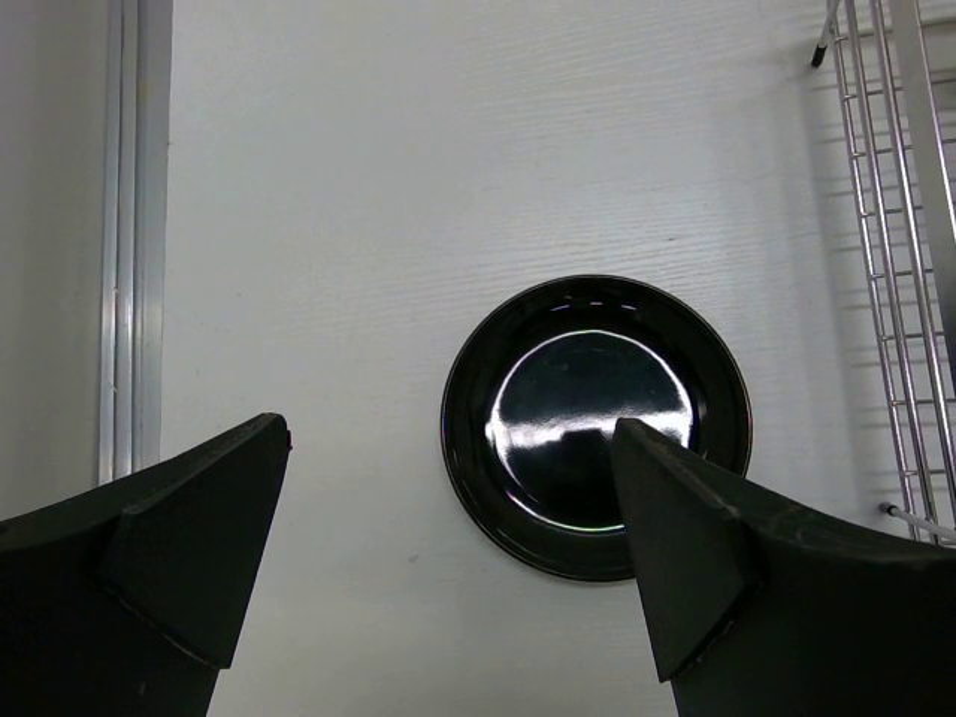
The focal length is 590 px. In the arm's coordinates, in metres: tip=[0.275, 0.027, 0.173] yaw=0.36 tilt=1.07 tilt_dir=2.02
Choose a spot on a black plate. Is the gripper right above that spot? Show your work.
Black plate: at (583, 351)
Where the gripper would land: (505, 451)
Offset right in the picture ~ 0.042 m
Offset up in the picture ~ 0.052 m
Picture right, in the arm's axes = (cos(yaw), sin(yaw)) = (cos(0.36), sin(0.36)) = (0.936, 0.352)
Picture up, in the arm's axes = (-sin(yaw), cos(yaw)) = (-0.352, 0.936)
Move = offset right * picture right + offset up * picture up = 0.042 * (0.936, 0.352) + 0.052 * (-0.352, 0.936) = (0.021, 0.063) m
Goal = tip + move = (0.275, 0.027) + (0.021, 0.063) = (0.296, 0.090) m
Distance to move = sqrt(0.021**2 + 0.063**2) = 0.066 m
Lined up (within 0.02 m)? 0.066 >= 0.02, so no
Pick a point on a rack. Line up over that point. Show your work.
Rack: at (911, 78)
Where the gripper would land: (505, 451)
Offset right in the picture ~ 0.151 m
Offset up in the picture ~ 0.123 m
Picture right, in the arm's axes = (cos(yaw), sin(yaw)) = (cos(0.36), sin(0.36)) = (0.936, 0.352)
Picture up, in the arm's axes = (-sin(yaw), cos(yaw)) = (-0.352, 0.936)
Move = offset right * picture right + offset up * picture up = 0.151 * (0.936, 0.352) + 0.123 * (-0.352, 0.936) = (0.098, 0.168) m
Goal = tip + move = (0.275, 0.027) + (0.098, 0.168) = (0.373, 0.195) m
Distance to move = sqrt(0.098**2 + 0.168**2) = 0.194 m
Lined up before the move (within 0.02 m)? 0.194 >= 0.02, so no
